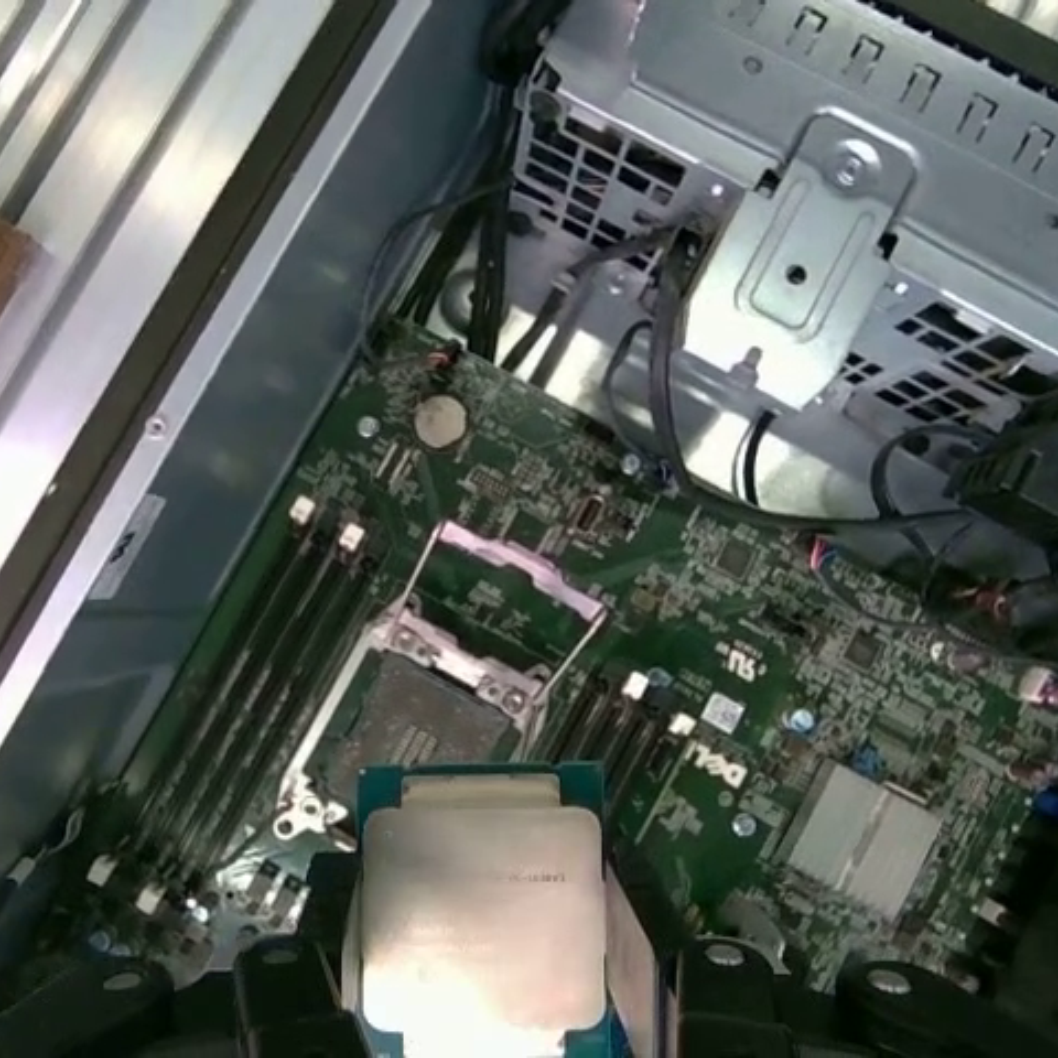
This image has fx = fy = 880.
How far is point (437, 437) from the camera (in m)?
0.328
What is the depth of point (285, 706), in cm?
32.3
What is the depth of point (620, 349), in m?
0.339
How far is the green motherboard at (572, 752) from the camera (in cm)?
32.6
